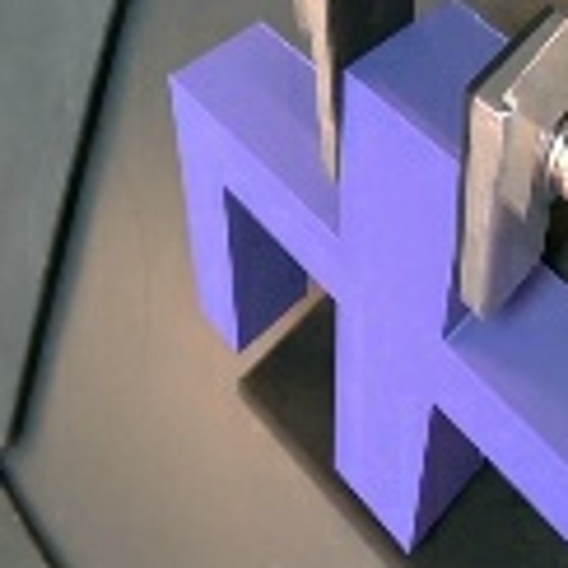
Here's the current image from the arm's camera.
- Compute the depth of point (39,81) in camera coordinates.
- 33.9 cm
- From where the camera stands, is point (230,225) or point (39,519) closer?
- Point (230,225)
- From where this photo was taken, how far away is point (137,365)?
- 33.3 cm
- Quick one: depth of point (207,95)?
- 19.4 cm
